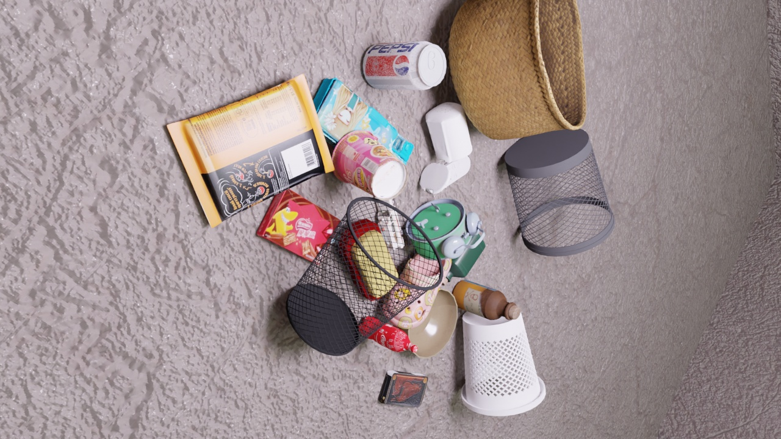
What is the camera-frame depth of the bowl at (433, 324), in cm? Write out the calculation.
Edges: (456, 302), (415, 354)
Physical size across the view ~ 14.1 cm
Size in pixels = sqrt((456 - 415)**2 + (354 - 302)**2) = 66 px
Focal length ~ 560 px
Distance from the camera = focal length * physical size / size in pixels = 560 * 14.1 / 66 = 119.6 cm
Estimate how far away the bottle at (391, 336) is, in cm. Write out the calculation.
Edges: (359, 324), (417, 350)
Physical size across the view ~ 11.8 cm
Size in pixels = sqrt((417 - 359)**2 + (350 - 324)**2) = 64 px
Distance from the camera = focal length * physical size / size in pixels = 560 * 11.8 / 64 = 103.2 cm
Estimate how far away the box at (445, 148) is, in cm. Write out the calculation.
Edges: (447, 102), (438, 193)
Physical size across the view ~ 17.9 cm
Size in pixels = sqrt((447 - 438)**2 + (193 - 102)**2) = 91 px
Distance from the camera = focal length * physical size / size in pixels = 560 * 17.9 / 91 = 110.2 cm
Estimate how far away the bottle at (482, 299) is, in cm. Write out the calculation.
Edges: (452, 291), (520, 314)
Physical size across the view ~ 15.9 cm
Size in pixels = sqrt((520 - 452)**2 + (314 - 291)**2) = 72 px
Distance from the camera = focal length * physical size / size in pixels = 560 * 15.9 / 72 = 123.7 cm
